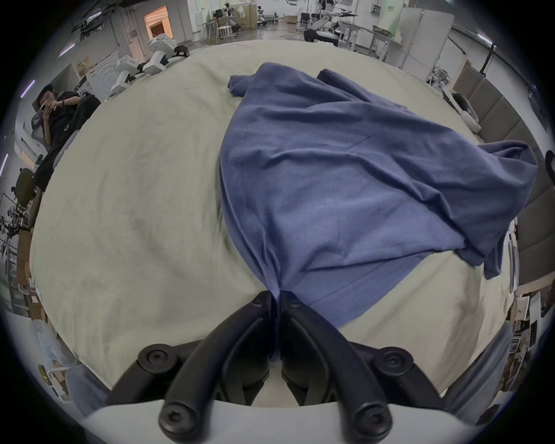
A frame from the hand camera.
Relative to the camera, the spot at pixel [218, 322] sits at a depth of 9.9 centimetres.
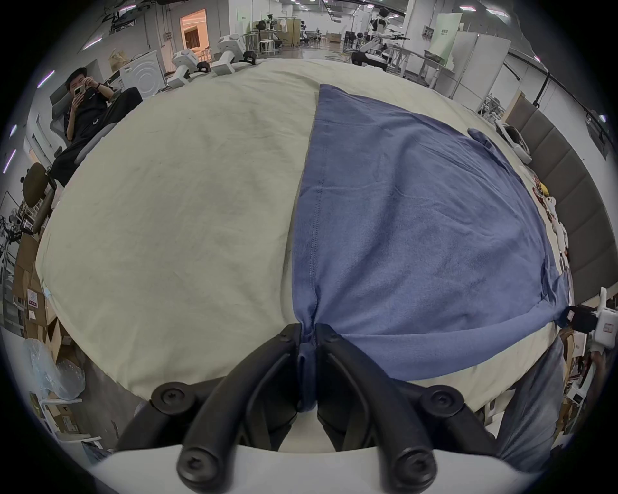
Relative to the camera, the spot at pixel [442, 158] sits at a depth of 21.9 centimetres.
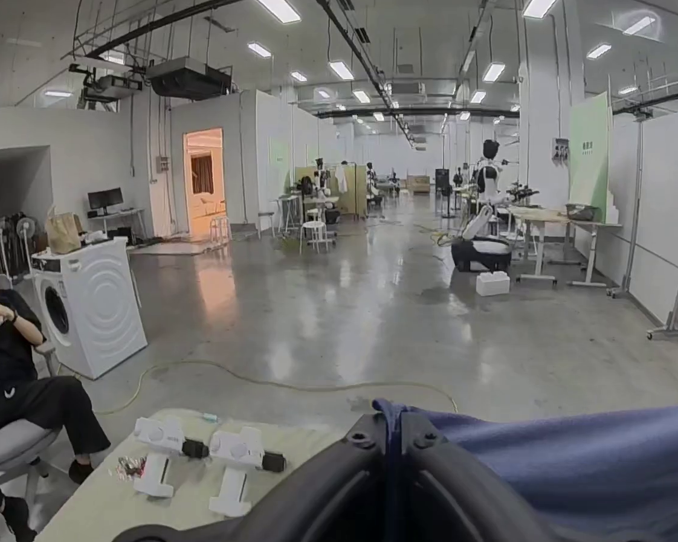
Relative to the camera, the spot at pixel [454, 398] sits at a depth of 166.2 centimetres.
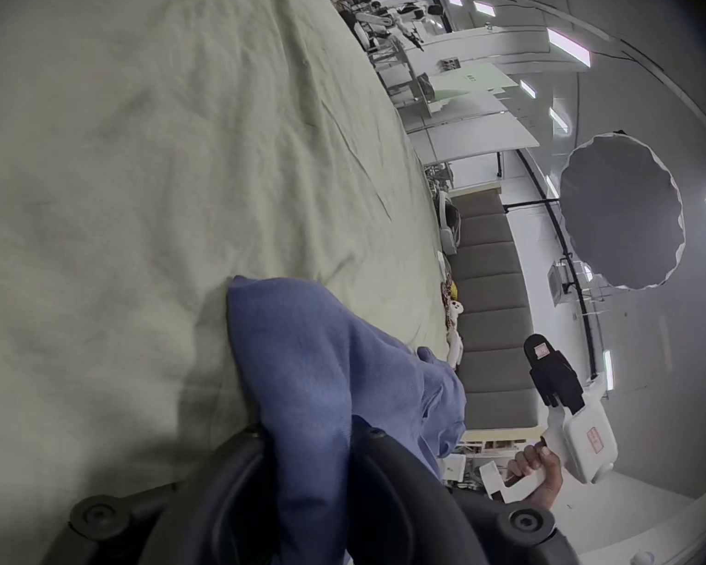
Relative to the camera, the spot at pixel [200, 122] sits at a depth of 7.8 centimetres.
